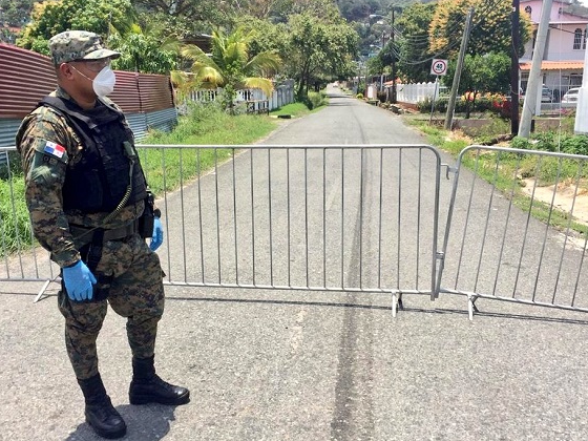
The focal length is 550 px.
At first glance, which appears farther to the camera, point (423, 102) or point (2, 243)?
point (423, 102)

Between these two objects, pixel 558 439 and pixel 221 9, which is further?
pixel 221 9

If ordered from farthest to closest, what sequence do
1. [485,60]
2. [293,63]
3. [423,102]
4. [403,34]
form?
[403,34] > [293,63] > [423,102] > [485,60]

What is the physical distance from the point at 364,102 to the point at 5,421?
62.7 m

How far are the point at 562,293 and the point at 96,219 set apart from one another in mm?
4091

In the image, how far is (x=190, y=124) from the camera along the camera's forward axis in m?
17.7

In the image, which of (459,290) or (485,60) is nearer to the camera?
(459,290)

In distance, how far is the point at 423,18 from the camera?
53108 mm

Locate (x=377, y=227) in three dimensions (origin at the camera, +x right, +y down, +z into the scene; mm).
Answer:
(1077, 88, 7052)

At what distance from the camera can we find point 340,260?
572 centimetres

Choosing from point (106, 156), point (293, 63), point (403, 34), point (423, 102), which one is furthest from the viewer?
point (403, 34)

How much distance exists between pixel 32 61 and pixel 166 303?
6.76m

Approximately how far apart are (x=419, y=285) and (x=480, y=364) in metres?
1.55

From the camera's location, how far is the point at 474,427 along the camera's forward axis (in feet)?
9.55

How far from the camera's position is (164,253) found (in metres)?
6.08

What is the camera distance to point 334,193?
9.10 meters

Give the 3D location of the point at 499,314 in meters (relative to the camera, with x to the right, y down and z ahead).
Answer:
(1.68, 0.77, 4.45)

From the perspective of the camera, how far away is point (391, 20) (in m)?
61.4

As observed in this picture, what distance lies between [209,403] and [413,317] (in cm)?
192

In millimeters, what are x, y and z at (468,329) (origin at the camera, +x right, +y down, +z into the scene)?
(1334, 829, 4153)

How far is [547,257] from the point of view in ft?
19.7

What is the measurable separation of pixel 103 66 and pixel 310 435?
6.98 ft

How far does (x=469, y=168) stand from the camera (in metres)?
12.9
